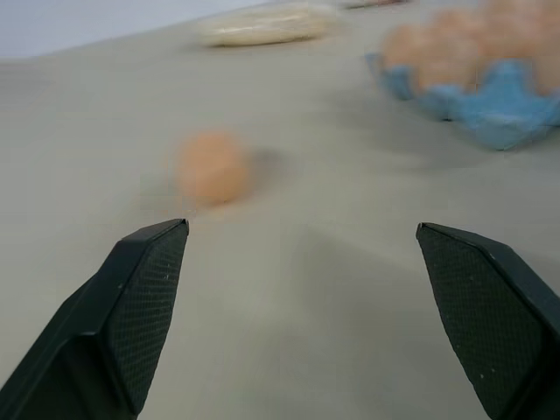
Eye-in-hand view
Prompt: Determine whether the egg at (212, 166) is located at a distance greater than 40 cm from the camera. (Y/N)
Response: N

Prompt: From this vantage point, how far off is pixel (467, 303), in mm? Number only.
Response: 76

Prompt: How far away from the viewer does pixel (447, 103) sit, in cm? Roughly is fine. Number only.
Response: 21

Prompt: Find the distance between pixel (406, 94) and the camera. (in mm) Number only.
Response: 251

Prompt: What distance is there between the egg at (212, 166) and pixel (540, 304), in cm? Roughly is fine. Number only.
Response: 15

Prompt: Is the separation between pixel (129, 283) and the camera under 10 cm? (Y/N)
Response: Y

